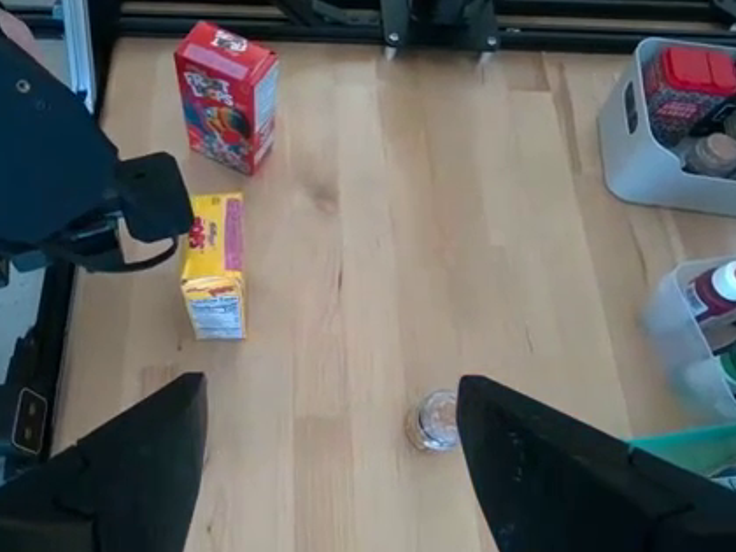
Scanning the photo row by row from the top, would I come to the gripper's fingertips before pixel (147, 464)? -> yep
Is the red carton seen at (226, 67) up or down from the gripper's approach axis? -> up
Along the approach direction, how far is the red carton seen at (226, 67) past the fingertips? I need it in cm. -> approx. 38.5 centimeters
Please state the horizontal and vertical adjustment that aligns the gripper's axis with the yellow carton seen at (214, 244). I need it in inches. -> left by 2.3 inches and down by 1.6 inches
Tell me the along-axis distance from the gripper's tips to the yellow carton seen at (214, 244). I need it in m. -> approx. 0.273 meters
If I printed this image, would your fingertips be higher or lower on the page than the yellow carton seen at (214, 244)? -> lower
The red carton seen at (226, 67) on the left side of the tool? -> yep
